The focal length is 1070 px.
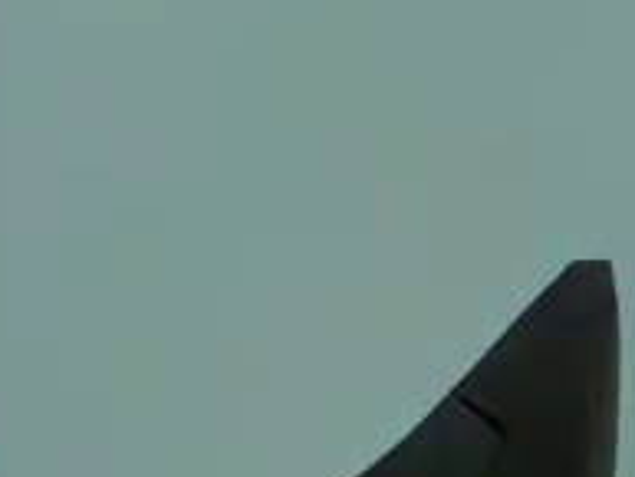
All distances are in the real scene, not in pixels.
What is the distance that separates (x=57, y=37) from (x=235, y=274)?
8.6cm

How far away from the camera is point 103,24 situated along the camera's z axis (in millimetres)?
302

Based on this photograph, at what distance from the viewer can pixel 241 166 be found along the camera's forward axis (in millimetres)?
278

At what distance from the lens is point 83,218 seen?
289 mm

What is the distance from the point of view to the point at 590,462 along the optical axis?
6.9 centimetres

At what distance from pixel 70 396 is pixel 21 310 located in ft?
0.085

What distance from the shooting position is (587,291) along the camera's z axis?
0.095 metres

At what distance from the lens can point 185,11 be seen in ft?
0.967

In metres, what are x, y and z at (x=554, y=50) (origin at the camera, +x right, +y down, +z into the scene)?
(0.058, -0.046, 0.258)

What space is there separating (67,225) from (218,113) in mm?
46

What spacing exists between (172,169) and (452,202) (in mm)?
73

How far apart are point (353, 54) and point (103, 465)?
113 mm

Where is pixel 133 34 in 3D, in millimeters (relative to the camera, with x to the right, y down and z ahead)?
(-47, -54, 298)

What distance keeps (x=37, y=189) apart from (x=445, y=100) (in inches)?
4.19

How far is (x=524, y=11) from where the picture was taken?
0.263m

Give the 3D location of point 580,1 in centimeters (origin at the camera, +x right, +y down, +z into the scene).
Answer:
(6.5, -5.9, 25.9)

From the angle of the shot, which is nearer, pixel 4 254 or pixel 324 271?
pixel 324 271

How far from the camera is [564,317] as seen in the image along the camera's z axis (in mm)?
88

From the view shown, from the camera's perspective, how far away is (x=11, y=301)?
29.0 cm
